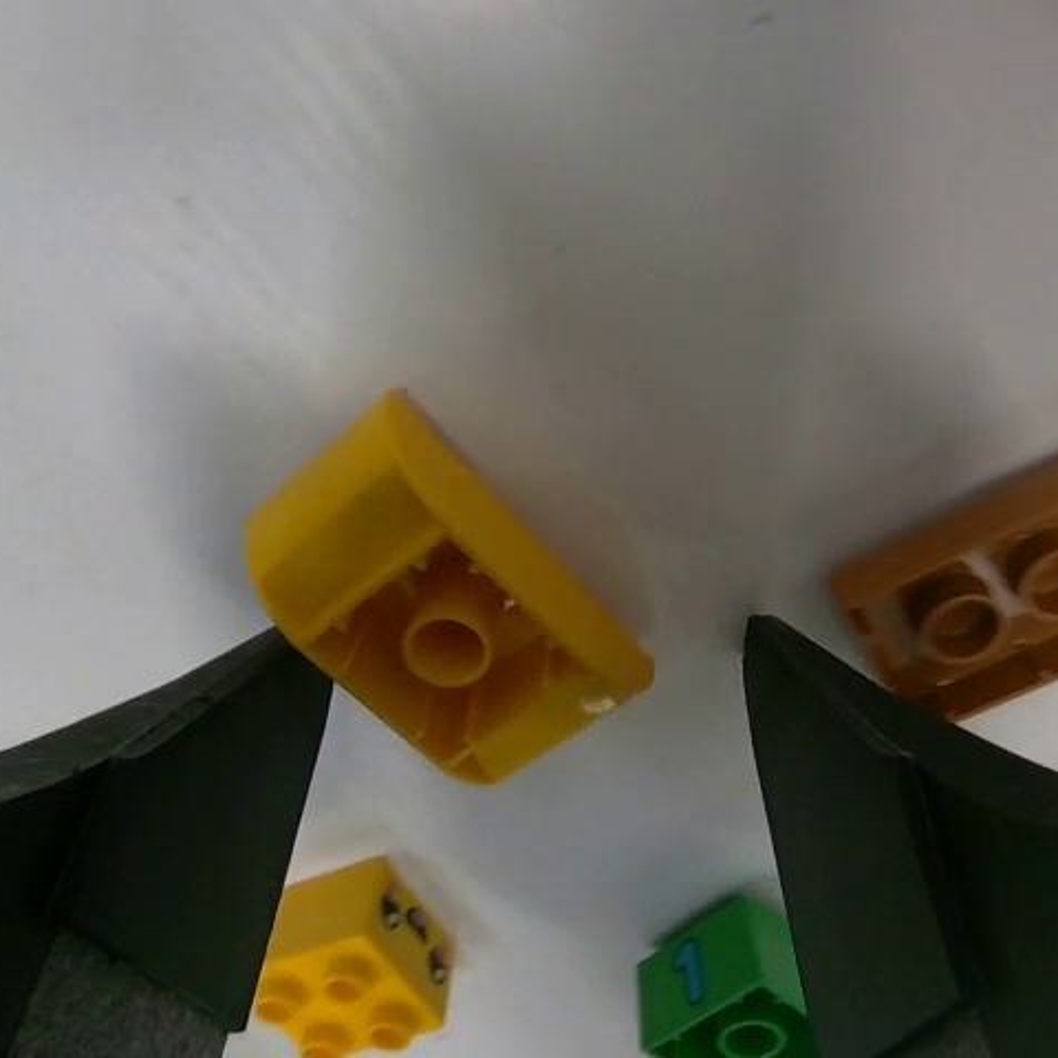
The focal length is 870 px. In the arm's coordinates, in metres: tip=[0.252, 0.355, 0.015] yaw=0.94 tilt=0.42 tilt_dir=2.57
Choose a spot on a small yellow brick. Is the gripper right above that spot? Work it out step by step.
Small yellow brick: pixel (353, 959)
Where the gripper would land: (534, 633)
Offset right in the picture: about -0.034 m
Offset up in the picture: about -0.063 m
Picture right, in the arm's axes = (cos(yaw), sin(yaw)) = (cos(0.94), sin(0.94)) = (0.590, 0.808)
Picture up, in the arm's axes = (-sin(yaw), cos(yaw)) = (-0.808, 0.590)
Move = offset right * picture right + offset up * picture up = -0.034 * (0.590, 0.808) + (-0.063) * (-0.808, 0.590) = (0.031, -0.065) m
Goal = tip + move = (0.252, 0.355) + (0.031, -0.065) = (0.283, 0.290) m
Length of the move = sqrt(0.031^2 + (-0.065)^2) = 0.072 m
Lined up (within 0.02 m)? 0.072 >= 0.02, so no
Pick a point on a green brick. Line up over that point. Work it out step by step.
Green brick: pixel (737, 979)
Where the gripper would land: (534, 633)
Offset right in the picture: about 0.038 m
Offset up in the picture: about -0.066 m
Picture right, in the arm's axes = (cos(yaw), sin(yaw)) = (cos(0.94), sin(0.94)) = (0.590, 0.808)
Picture up, in the arm's axes = (-sin(yaw), cos(yaw)) = (-0.808, 0.590)
Move = offset right * picture right + offset up * picture up = 0.038 * (0.590, 0.808) + (-0.066) * (-0.808, 0.590) = (0.076, -0.008) m
Goal = tip + move = (0.252, 0.355) + (0.076, -0.008) = (0.328, 0.347) m
Length of the move = sqrt(0.076^2 + (-0.008)^2) = 0.076 m
Lined up already (within 0.02 m)? 0.076 >= 0.02, so no
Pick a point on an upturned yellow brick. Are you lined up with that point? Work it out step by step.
Upturned yellow brick: pixel (450, 598)
Where the gripper would land: (534, 633)
Offset right in the picture: about -0.010 m
Offset up in the picture: about 0.019 m
Picture right, in the arm's axes = (cos(yaw), sin(yaw)) = (cos(0.94), sin(0.94)) = (0.590, 0.808)
Picture up, in the arm's axes = (-sin(yaw), cos(yaw)) = (-0.808, 0.590)
Move = offset right * picture right + offset up * picture up = -0.010 * (0.590, 0.808) + 0.019 * (-0.808, 0.590) = (-0.021, 0.003) m
Goal = tip + move = (0.252, 0.355) + (-0.021, 0.003) = (0.231, 0.358) m
Length of the move = sqrt((-0.021)^2 + 0.003^2) = 0.021 m
Lined up (within 0.02 m)? 0.021 >= 0.02, so no
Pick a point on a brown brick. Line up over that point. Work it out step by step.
Brown brick: pixel (1056, 554)
Where the gripper would land: (534, 633)
Offset right in the picture: about 0.079 m
Offset up in the picture: about 0.023 m
Picture right, in the arm's axes = (cos(yaw), sin(yaw)) = (cos(0.94), sin(0.94)) = (0.590, 0.808)
Picture up, in the arm's axes = (-sin(yaw), cos(yaw)) = (-0.808, 0.590)
Move = offset right * picture right + offset up * picture up = 0.079 * (0.590, 0.808) + 0.023 * (-0.808, 0.590) = (0.028, 0.077) m
Goal = tip + move = (0.252, 0.355) + (0.028, 0.077) = (0.280, 0.432) m
Length of the move = sqrt(0.028^2 + 0.077^2) = 0.082 m
Lined up already (within 0.02 m)? 0.082 >= 0.02, so no
